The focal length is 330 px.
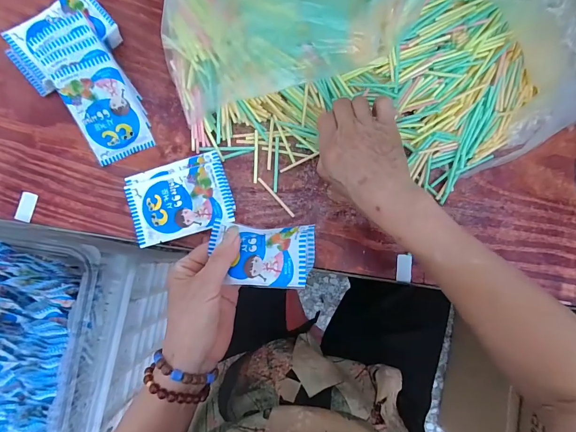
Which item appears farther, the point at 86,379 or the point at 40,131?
the point at 86,379

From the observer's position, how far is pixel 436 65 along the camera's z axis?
393mm

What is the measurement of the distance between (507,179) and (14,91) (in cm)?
60.1

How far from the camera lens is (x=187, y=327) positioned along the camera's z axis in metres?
0.28

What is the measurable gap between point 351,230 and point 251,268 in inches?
5.76

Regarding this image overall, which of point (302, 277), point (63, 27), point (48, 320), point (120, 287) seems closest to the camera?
point (302, 277)

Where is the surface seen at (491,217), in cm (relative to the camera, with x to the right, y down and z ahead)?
(24.8, 0.2, 40.7)

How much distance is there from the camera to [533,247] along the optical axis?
407 mm

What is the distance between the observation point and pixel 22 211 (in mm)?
380

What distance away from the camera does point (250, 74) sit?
376 millimetres

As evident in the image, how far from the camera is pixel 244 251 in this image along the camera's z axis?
30.8cm

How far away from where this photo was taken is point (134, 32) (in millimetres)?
407

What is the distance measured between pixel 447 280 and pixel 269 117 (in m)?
0.26

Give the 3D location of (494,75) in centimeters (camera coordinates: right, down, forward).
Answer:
(24.0, -16.4, 39.1)

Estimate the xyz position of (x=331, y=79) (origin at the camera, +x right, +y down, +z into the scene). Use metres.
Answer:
(0.051, -0.160, 0.392)

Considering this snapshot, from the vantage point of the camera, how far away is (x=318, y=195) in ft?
1.31

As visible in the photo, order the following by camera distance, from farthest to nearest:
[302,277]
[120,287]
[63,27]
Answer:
[120,287]
[63,27]
[302,277]

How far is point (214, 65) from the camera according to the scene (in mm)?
374

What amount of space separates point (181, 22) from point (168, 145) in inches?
5.32

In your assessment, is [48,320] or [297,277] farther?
[48,320]

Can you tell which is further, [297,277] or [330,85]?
[330,85]

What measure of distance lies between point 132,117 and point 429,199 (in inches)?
13.05

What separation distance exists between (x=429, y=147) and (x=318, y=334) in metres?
0.37
